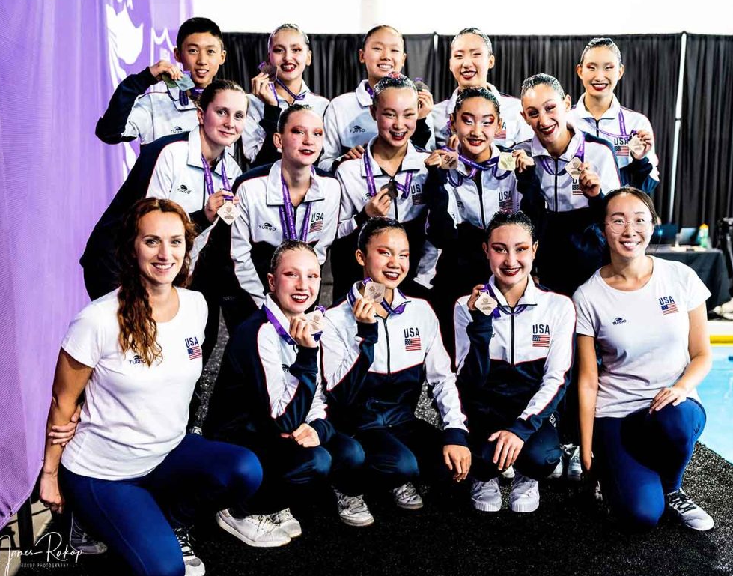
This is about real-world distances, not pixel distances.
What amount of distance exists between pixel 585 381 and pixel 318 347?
109cm

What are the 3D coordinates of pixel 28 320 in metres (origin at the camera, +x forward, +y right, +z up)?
(2.84, -1.25, -0.12)

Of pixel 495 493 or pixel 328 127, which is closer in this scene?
pixel 495 493

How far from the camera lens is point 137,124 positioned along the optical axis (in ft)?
12.0

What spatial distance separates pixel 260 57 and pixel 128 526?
661 cm

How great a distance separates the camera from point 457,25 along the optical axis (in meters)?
8.47

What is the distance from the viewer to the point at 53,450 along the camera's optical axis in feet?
7.61

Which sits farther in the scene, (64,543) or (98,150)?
(98,150)

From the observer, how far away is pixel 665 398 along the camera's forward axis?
9.25 feet

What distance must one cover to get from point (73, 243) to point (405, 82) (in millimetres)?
1681

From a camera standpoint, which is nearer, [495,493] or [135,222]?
[135,222]

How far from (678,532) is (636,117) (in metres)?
2.04

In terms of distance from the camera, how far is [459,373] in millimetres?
3094

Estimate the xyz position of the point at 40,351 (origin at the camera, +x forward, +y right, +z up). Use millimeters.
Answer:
(3008, -1282, -251)

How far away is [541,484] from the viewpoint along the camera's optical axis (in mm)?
3235

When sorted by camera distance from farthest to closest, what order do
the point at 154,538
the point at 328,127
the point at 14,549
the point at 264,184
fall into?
the point at 328,127
the point at 264,184
the point at 14,549
the point at 154,538

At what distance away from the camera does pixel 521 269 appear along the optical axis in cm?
298

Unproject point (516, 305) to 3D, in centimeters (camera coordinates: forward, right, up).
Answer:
(303, 59, -7)

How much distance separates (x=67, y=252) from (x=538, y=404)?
2.15 meters

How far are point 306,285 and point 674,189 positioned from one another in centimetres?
670

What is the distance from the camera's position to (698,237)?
7155 millimetres

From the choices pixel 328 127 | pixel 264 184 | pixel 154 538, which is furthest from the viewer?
pixel 328 127

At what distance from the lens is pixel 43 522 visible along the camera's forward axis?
296cm
